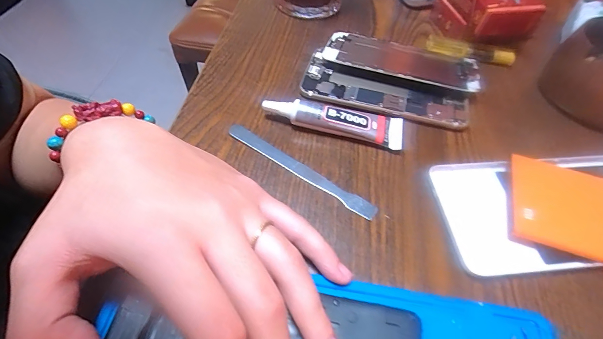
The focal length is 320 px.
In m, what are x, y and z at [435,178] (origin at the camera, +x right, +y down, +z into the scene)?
(0.095, 0.006, 0.223)

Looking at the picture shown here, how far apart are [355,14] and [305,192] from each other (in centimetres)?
23.2

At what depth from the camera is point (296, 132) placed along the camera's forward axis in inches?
9.48

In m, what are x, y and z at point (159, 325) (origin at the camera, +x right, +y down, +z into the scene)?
(-0.069, 0.076, 0.154)

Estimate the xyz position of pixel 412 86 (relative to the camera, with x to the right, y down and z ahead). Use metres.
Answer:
(0.095, -0.072, 0.273)

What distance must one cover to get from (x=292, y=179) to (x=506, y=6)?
0.241m

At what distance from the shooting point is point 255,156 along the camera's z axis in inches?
8.87

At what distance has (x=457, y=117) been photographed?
0.817ft

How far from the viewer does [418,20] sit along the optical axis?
347 mm

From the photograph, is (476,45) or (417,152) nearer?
(417,152)

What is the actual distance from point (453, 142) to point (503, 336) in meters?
0.135

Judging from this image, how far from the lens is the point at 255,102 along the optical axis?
25.6 centimetres

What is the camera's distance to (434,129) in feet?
0.809

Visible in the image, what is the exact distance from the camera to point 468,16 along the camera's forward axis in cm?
29.6

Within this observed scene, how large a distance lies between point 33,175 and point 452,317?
0.370 meters

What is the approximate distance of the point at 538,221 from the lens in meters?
0.192

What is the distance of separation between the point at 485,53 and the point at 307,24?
0.175 m

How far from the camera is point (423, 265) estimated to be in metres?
0.183

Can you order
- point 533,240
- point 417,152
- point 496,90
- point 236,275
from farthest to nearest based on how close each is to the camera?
point 496,90, point 417,152, point 533,240, point 236,275

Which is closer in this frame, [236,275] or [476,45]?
[236,275]

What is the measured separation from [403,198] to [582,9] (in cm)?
30.7

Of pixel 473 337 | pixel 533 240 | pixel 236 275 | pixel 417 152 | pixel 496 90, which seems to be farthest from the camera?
pixel 496 90

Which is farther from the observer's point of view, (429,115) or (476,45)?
(476,45)
